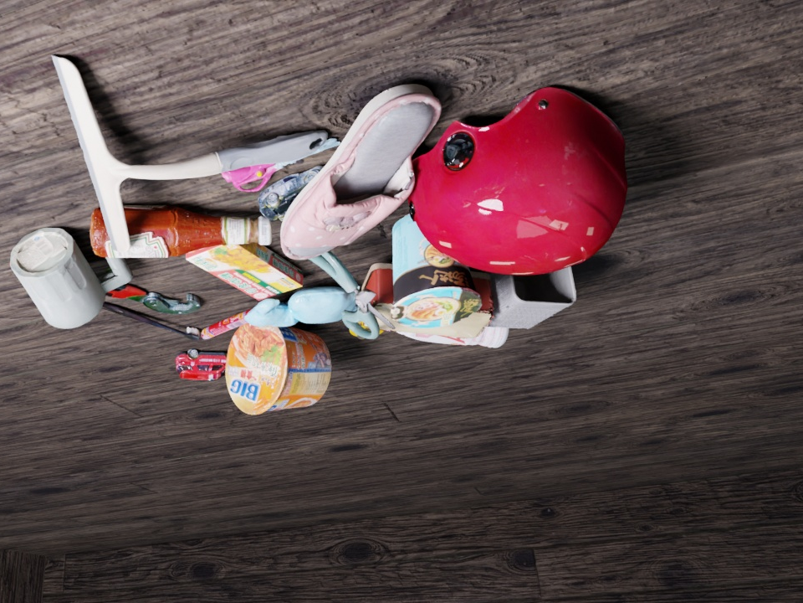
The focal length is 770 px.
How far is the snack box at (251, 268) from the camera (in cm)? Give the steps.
Edges: (185, 255), (302, 286)
Actual size parallel to the image plane ≈ 16.0 cm
Apparent size = √((302 - 185)² + (286 - 255)²) = 121 px
Distance = focal length × actual size / apparent size = 770 × 16.0 / 121 = 101.8 cm
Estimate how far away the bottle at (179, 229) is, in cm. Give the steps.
Edges: (89, 231), (270, 231)
Actual size parallel to the image plane ≈ 21.1 cm
Apparent size = 270 - 89 = 181 px
Distance = focal length × actual size / apparent size = 770 × 21.1 / 181 = 89.8 cm
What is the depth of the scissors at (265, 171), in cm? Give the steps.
Edges: (225, 180), (339, 143)
Actual size parallel to the image plane ≈ 12.9 cm
Apparent size = √((339 - 225)² + (180 - 143)²) = 120 px
Distance = focal length × actual size / apparent size = 770 × 12.9 / 120 = 82.8 cm
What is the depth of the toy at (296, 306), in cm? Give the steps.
Edges: (245, 316), (355, 306)
Actual size parallel to the image plane ≈ 15.9 cm
Apparent size = √((355 - 245)² + (316 - 306)²) = 110 px
Distance = focal length × actual size / apparent size = 770 × 15.9 / 110 = 111.3 cm
